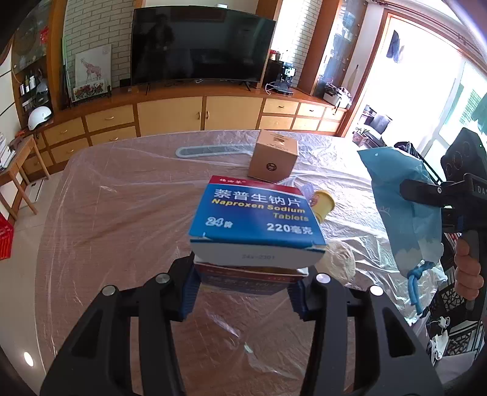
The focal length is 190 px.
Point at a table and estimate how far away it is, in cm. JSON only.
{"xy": [121, 212], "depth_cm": 18.6}
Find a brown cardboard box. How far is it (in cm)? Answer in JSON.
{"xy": [274, 157], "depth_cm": 23.5}
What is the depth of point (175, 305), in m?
0.063
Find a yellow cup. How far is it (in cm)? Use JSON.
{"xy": [322, 204], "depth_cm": 22.2}
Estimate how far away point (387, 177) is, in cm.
12.3
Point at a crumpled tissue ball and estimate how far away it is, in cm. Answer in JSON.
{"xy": [339, 262], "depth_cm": 17.0}
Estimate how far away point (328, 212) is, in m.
0.228
